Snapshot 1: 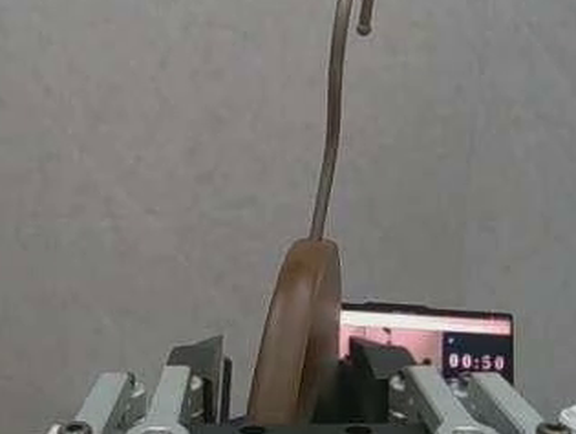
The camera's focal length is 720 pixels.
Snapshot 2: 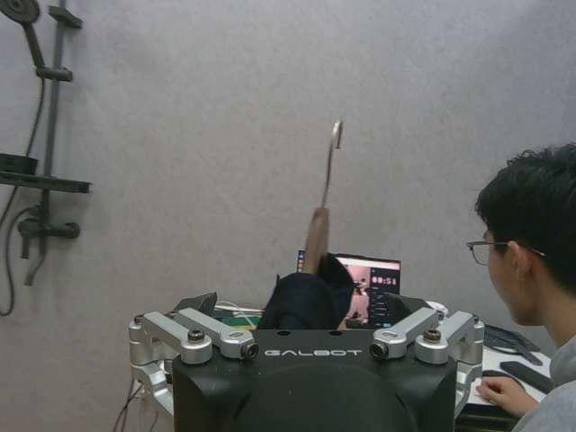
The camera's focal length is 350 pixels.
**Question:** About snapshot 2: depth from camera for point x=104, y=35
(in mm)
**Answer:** Around 1218 mm.

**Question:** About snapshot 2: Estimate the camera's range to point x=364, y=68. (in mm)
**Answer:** Around 1262 mm.

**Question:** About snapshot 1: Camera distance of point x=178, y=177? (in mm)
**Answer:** Around 1132 mm.

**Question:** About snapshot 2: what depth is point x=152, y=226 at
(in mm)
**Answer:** Around 1269 mm.

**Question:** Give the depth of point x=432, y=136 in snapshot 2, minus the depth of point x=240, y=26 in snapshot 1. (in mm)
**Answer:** 171 mm.

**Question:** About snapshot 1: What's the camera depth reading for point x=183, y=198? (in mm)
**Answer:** Around 1135 mm.

